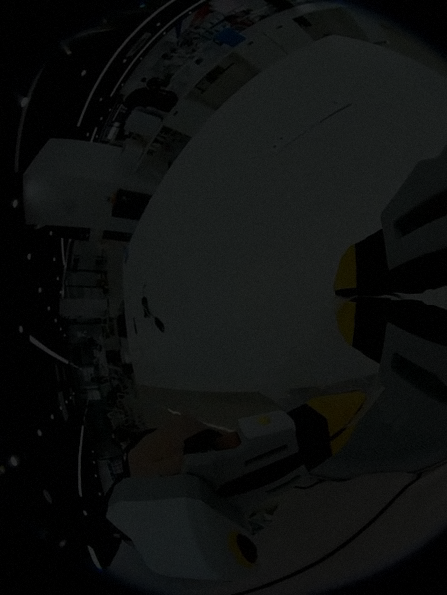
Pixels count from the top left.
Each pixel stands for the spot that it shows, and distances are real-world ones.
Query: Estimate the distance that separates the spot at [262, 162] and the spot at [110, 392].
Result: roughly 602.6 centimetres
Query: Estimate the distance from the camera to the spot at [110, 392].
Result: roughly 417.8 centimetres
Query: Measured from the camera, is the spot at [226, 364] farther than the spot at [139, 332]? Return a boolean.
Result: false
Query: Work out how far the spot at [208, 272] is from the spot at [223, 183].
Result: roughly 30.8 centimetres
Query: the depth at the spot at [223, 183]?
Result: roughly 58.4 centimetres
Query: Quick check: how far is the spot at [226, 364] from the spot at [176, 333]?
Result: roughly 31.3 centimetres
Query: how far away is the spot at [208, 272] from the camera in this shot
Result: roughly 62.5 centimetres
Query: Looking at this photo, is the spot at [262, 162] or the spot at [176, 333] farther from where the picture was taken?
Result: the spot at [176, 333]
